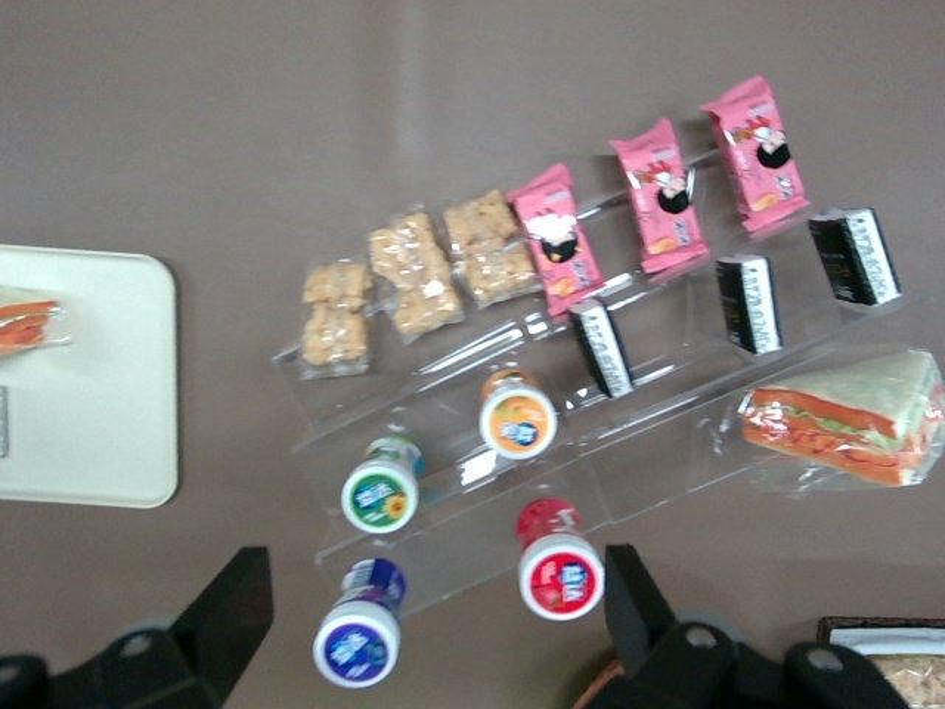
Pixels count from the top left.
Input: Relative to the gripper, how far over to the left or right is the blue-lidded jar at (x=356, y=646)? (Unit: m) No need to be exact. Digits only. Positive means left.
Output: 0.07
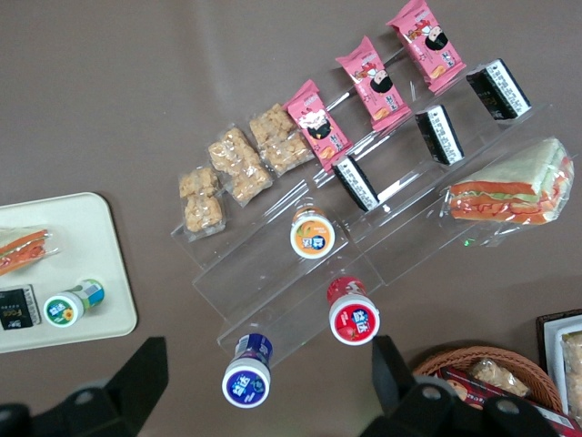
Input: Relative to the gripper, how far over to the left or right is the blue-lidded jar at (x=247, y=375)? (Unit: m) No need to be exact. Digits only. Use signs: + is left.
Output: 0.05
